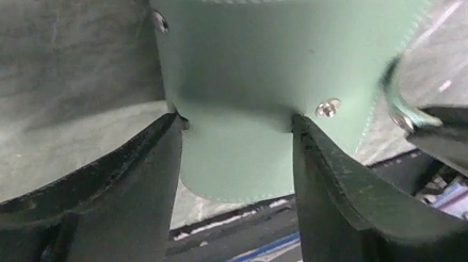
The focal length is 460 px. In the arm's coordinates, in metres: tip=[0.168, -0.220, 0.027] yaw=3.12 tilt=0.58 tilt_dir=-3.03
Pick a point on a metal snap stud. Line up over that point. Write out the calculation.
Metal snap stud: pixel (326, 109)
Where the gripper would land: (235, 122)
Offset right in the image ~ 0.027 m
Offset up in the image ~ 0.004 m
Image right, in the arm's axes = (cos(yaw), sin(yaw)) = (cos(3.12), sin(3.12)) = (-1.000, 0.022)
Image up, in the arm's axes = (-sin(yaw), cos(yaw)) = (-0.022, -1.000)
Move = offset right * image right + offset up * image up = 0.027 * (-1.000, 0.022) + 0.004 * (-0.022, -1.000) = (-0.027, -0.003) m
Target = tip + move = (0.168, -0.220) + (-0.027, -0.003) = (0.141, -0.223) m
Length of the move = sqrt((-0.027)**2 + (-0.003)**2) = 0.027 m
Lined up before moving (within 0.02 m)? 0.027 >= 0.02, so no
